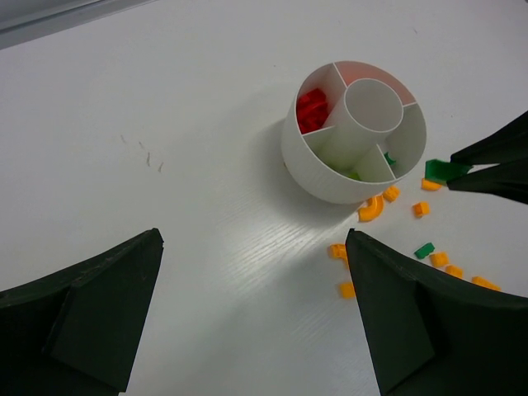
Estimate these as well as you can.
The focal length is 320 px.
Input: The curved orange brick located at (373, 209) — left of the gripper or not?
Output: nope
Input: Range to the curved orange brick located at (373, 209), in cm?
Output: ~40.1 centimetres
